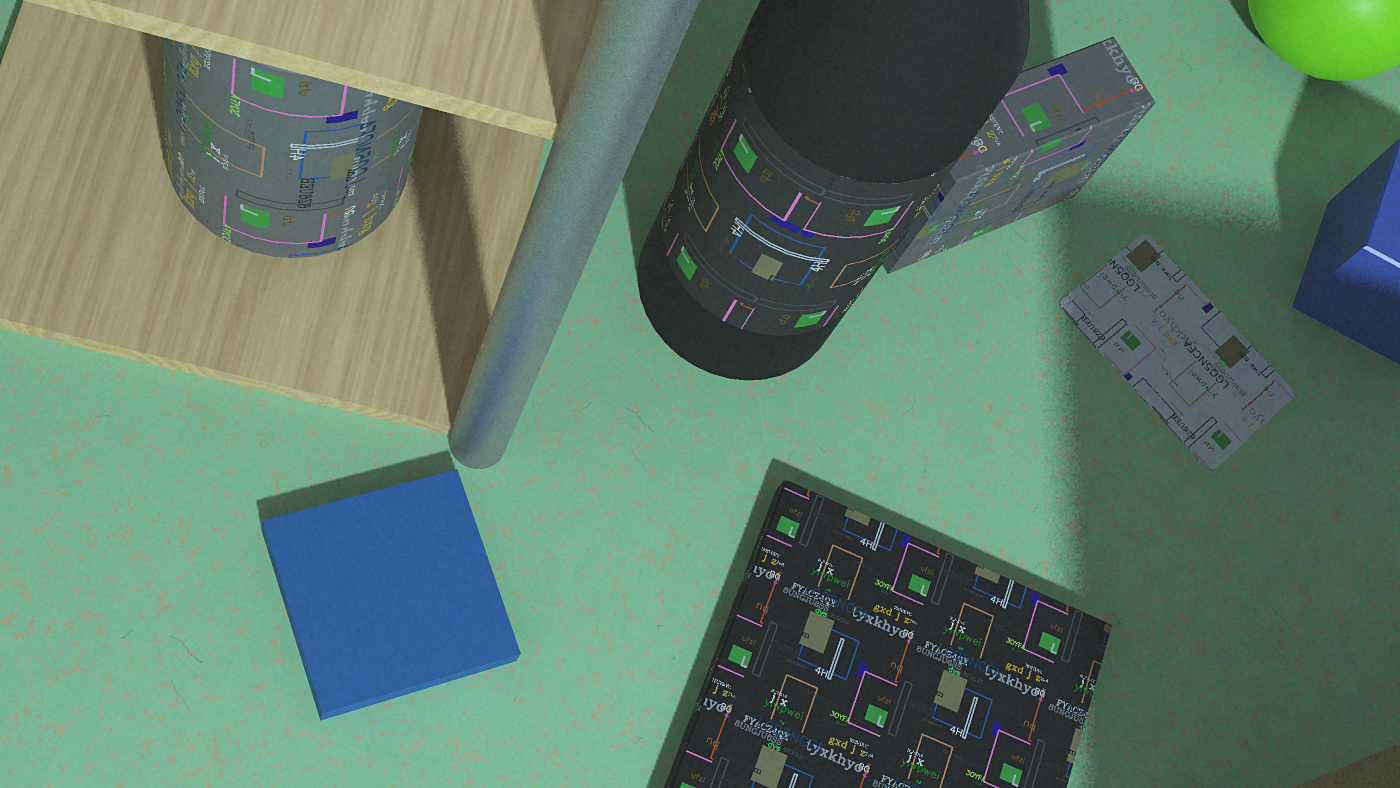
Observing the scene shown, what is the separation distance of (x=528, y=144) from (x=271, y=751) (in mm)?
237

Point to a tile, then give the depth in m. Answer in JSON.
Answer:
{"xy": [389, 593], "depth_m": 0.657}

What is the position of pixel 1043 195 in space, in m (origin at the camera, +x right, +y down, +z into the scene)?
(0.131, -0.075, 0.769)

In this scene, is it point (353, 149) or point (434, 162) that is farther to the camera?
point (434, 162)

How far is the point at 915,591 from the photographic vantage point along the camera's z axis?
70.1 cm

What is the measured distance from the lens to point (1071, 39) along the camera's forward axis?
82.5 centimetres

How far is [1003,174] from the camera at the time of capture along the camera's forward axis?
0.71m

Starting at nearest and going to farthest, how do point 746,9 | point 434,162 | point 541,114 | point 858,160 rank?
1. point 541,114
2. point 858,160
3. point 434,162
4. point 746,9

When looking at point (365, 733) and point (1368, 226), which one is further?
point (1368, 226)

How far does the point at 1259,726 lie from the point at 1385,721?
0.05 meters

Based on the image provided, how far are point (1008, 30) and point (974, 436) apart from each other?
0.22 metres

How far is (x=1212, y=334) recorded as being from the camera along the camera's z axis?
0.79m

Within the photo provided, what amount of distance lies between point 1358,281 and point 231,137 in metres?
0.42

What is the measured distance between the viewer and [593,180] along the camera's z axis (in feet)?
1.66

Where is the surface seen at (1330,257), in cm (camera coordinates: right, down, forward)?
(24.4, -5.3, 78.3)

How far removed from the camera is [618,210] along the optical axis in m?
0.74

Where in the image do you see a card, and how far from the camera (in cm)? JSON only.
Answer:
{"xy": [1177, 351], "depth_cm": 77.8}

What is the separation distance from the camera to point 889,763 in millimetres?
674

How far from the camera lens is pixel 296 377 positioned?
0.68 m
